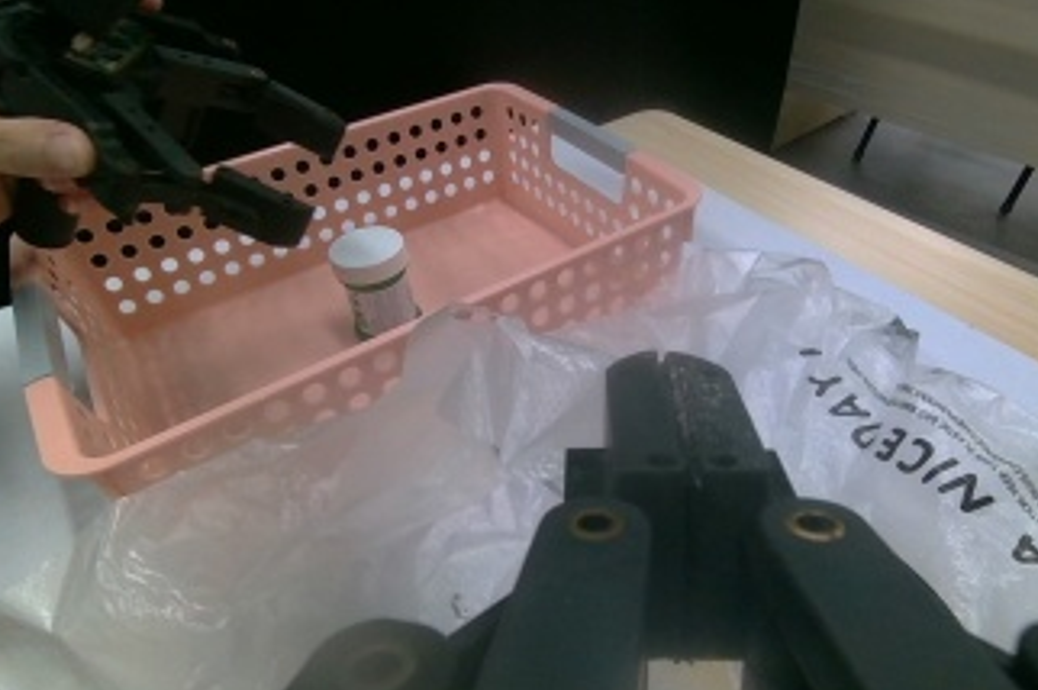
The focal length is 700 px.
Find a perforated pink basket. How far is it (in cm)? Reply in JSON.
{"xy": [195, 353], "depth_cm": 40.5}
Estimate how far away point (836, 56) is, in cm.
157.5
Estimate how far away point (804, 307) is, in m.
0.33
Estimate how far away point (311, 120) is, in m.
0.35
